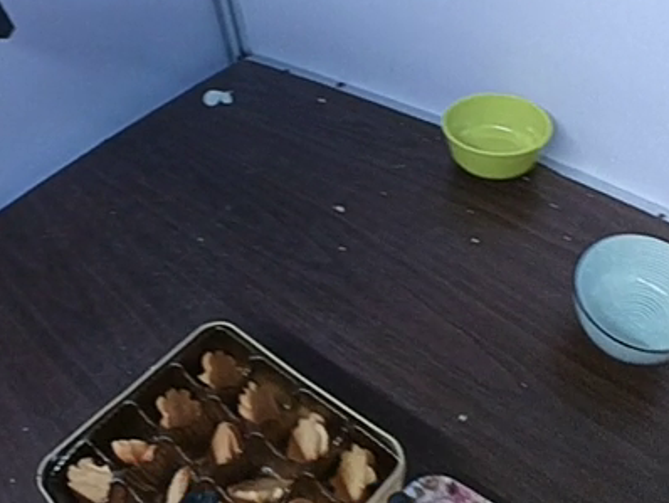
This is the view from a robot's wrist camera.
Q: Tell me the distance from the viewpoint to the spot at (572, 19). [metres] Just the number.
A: 0.478
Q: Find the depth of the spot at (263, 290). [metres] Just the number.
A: 0.502
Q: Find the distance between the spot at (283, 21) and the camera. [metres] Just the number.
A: 0.766
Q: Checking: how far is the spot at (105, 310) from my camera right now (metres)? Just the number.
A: 0.506
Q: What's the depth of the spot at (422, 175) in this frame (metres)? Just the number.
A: 0.588
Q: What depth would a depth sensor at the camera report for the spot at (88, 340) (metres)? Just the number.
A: 0.482
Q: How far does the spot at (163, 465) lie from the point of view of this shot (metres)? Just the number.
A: 0.350
